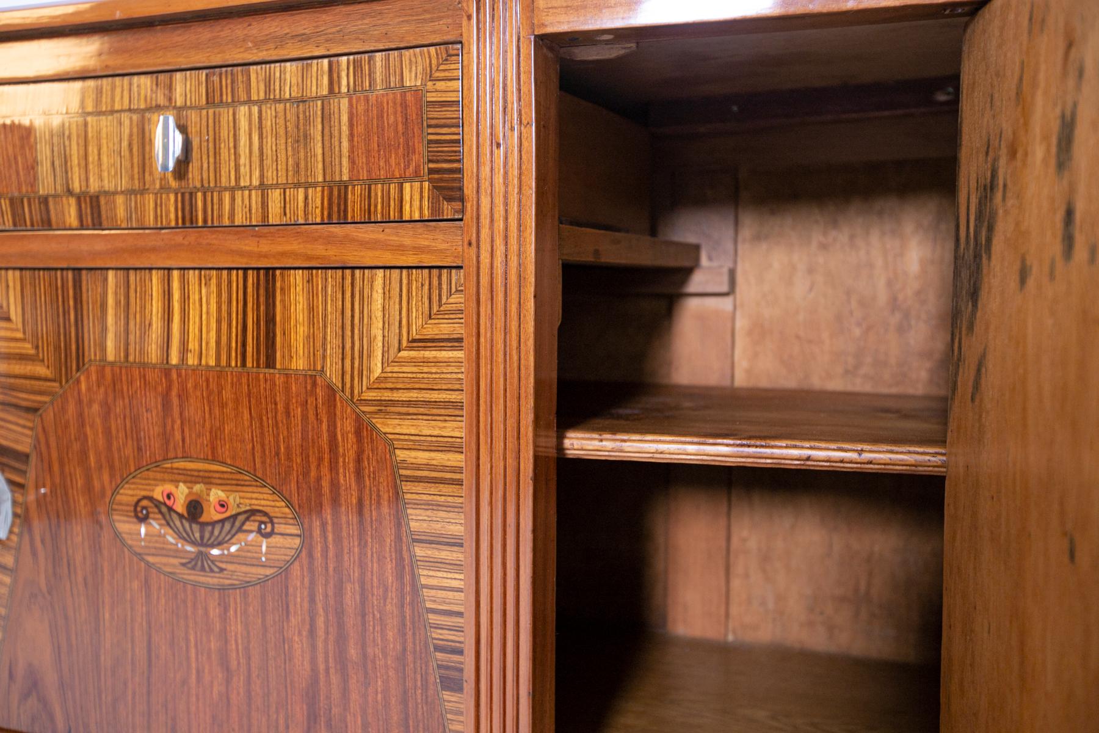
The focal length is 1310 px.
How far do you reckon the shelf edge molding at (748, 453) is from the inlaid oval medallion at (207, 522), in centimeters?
48.7
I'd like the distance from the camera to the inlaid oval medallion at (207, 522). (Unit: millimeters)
1182
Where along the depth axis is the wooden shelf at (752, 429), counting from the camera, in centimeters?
119.0
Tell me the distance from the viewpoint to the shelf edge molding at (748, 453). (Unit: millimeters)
1120
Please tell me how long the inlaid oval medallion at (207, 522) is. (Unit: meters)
0.173
